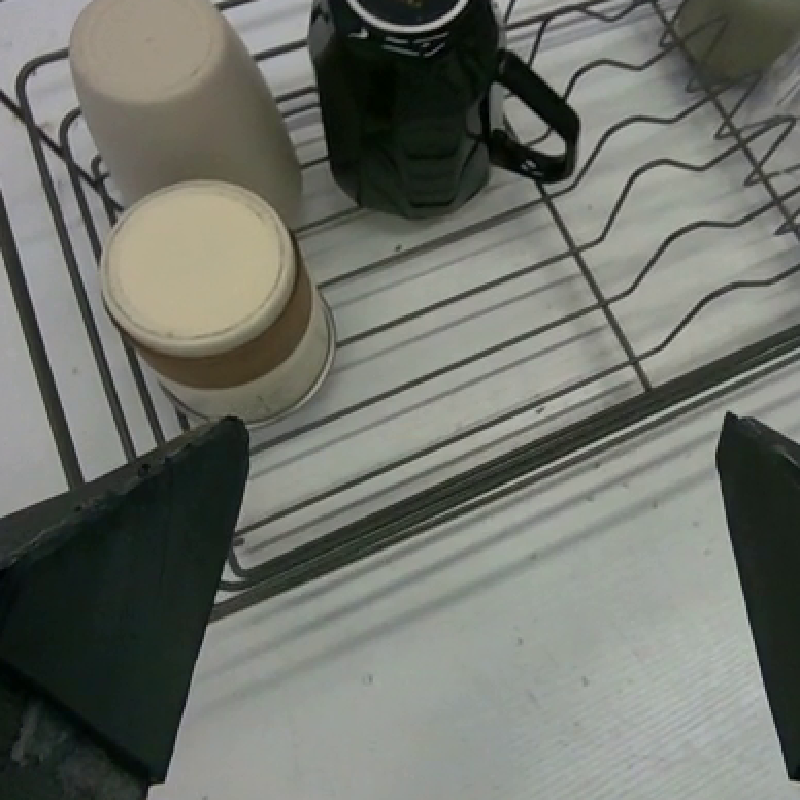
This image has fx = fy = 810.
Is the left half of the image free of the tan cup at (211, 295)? no
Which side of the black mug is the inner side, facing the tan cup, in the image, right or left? left
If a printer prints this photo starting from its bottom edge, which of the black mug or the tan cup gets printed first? the tan cup
